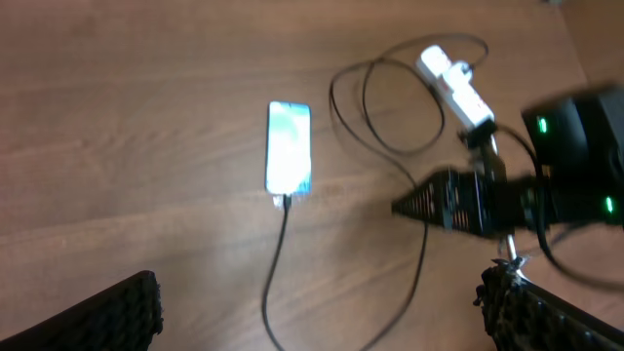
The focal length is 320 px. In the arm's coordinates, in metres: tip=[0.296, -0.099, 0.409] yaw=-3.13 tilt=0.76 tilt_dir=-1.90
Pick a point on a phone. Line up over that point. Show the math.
Phone: at (289, 159)
Spot straight below the gripper: (228, 262)
Error right in the image ≈ 0.088 m
Error up in the image ≈ 0.169 m
Image right, in the arm's axes = (cos(yaw), sin(yaw)) = (cos(-3.13), sin(-3.13)) = (-1.000, -0.012)
Image up, in the arm's axes = (-sin(yaw), cos(yaw)) = (0.012, -1.000)
Move = error right × image right + error up × image up = 0.088 × (-1.000, -0.012) + 0.169 × (0.012, -1.000) = (-0.086, -0.170) m
Target = tip + move = (0.296, -0.099) + (-0.086, -0.170) = (0.210, -0.269) m
Length of the move = √((-0.086)² + (-0.170)²) = 0.191 m
Lined up before moving (within 0.02 m)? 0.191 ≥ 0.02, so no
